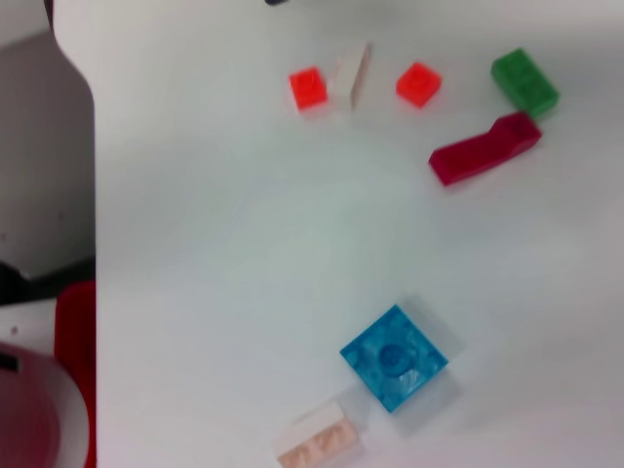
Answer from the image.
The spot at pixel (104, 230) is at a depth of 278 mm.
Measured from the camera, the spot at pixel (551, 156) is 263 mm away.
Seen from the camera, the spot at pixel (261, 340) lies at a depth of 249 mm.
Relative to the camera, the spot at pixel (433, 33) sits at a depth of 295 mm.
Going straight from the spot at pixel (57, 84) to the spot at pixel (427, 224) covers 559 mm.
